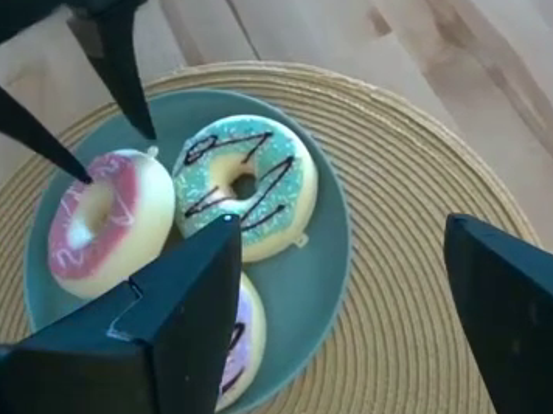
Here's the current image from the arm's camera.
Reading the camera's view from left to right, is the gripper reached before the pink donut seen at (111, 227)?
Answer: no
Someone sees this photo directly on a screen. Which half, right or left, should they look at to find the pink donut?
Answer: left
